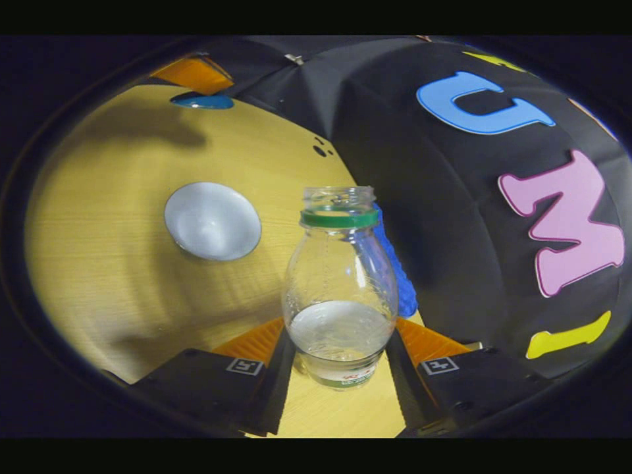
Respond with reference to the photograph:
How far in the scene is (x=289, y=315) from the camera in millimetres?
99

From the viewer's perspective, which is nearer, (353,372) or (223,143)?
(353,372)

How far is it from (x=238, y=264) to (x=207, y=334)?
0.307 ft

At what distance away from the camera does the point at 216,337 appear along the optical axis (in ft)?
0.445

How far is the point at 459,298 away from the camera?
1.223 feet

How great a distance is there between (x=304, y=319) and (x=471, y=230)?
0.446m

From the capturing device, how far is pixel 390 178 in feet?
1.614

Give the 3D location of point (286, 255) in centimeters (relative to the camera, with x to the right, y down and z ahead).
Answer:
(-3.8, 2.7, 25.8)

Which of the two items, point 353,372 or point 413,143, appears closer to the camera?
point 353,372

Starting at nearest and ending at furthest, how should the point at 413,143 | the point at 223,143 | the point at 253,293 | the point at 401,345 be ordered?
the point at 401,345
the point at 253,293
the point at 223,143
the point at 413,143

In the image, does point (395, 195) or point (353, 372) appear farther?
point (395, 195)

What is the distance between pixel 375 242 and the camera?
0.312ft

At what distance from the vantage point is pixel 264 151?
35.9 centimetres

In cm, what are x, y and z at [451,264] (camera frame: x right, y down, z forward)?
(32.4, 6.9, 39.1)

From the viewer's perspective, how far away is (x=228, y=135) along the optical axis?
1.000 feet

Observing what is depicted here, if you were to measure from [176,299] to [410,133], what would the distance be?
1.998ft

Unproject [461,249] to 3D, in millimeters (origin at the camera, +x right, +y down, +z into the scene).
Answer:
(337, 25, 370)

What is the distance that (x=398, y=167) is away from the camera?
47.0 cm

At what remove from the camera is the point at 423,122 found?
14.96 inches

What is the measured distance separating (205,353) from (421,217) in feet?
1.658

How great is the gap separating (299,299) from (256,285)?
12.2 cm

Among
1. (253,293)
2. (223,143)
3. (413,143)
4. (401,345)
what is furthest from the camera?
(413,143)

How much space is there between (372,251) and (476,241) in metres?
0.418
